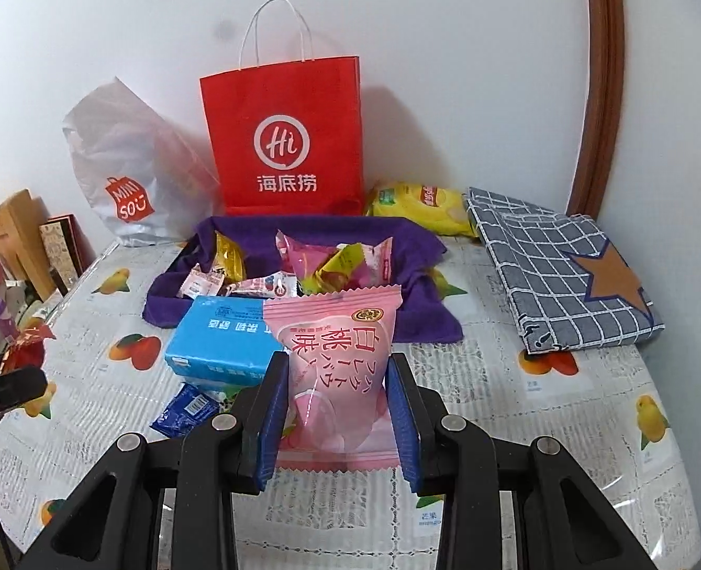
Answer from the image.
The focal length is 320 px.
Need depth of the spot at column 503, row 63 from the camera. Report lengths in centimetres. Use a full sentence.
Along the camera's viewing axis, the spot at column 503, row 63 is 41.8cm out.
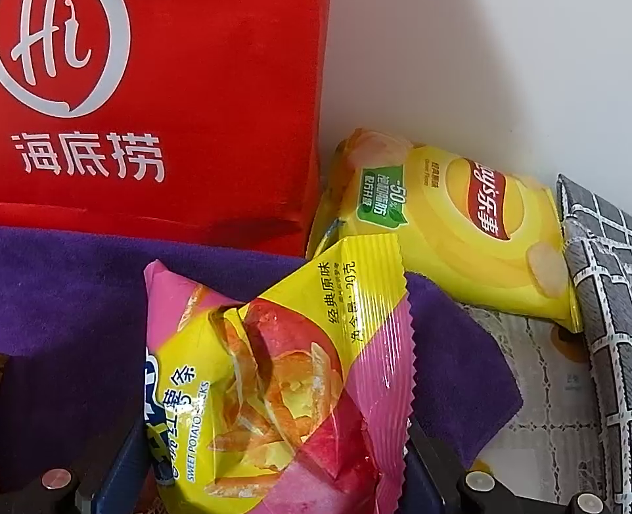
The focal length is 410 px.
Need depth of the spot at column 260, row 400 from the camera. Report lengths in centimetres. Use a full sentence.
Along the camera's viewing axis, the spot at column 260, row 400 is 9.3cm out.
